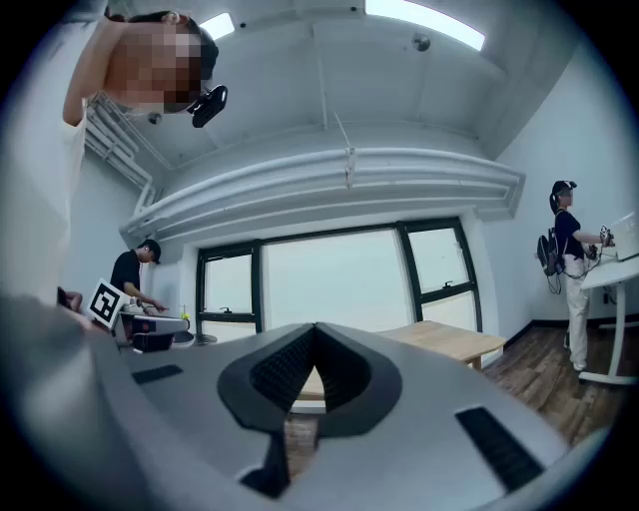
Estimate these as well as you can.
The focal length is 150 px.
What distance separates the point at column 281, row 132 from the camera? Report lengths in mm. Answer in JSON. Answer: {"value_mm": 1730}
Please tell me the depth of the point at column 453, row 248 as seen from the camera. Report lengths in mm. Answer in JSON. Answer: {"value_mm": 1532}
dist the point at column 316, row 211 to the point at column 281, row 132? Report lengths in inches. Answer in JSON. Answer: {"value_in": 53.6}
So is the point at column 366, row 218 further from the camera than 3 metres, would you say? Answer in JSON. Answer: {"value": false}
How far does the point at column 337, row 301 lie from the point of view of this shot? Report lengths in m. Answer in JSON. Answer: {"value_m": 1.552}
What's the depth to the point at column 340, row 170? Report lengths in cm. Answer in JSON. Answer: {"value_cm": 115.2}
